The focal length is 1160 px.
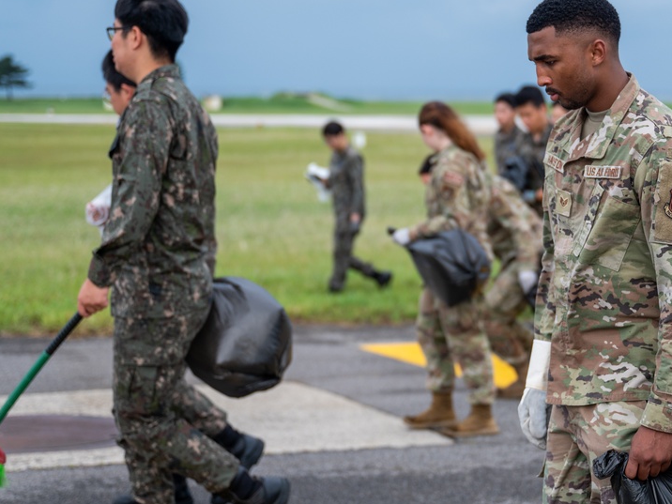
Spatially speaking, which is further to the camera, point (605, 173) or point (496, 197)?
point (496, 197)

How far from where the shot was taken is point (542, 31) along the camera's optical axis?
10.5 ft

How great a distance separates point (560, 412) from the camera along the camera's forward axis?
3.36 m

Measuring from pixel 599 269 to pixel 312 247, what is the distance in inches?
502

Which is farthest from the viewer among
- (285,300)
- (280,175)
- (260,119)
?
(260,119)

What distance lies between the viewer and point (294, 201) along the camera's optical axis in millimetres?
23867

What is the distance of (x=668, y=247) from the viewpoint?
2970mm

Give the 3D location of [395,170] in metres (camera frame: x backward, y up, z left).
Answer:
(-34.47, 2.42, -1.77)

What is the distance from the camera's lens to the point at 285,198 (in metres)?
24.5

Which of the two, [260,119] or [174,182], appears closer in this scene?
[174,182]

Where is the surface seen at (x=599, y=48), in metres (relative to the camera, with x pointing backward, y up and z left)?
(-3.19, 0.56, -0.73)

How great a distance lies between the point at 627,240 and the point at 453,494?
2778 mm

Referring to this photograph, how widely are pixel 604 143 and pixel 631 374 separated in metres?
0.64

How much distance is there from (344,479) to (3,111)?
4681 cm

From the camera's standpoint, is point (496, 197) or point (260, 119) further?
point (260, 119)

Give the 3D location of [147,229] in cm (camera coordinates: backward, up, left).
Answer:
(-437, 8, 70)

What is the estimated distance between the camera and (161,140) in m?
4.40

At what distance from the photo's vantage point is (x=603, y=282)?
3.18m

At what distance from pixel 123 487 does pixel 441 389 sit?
2.13 metres

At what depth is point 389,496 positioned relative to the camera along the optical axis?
18.3 ft

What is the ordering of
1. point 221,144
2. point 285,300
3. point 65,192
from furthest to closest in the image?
point 221,144 → point 65,192 → point 285,300

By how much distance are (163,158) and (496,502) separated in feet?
7.72

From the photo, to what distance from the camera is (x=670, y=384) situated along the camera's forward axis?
9.65 ft
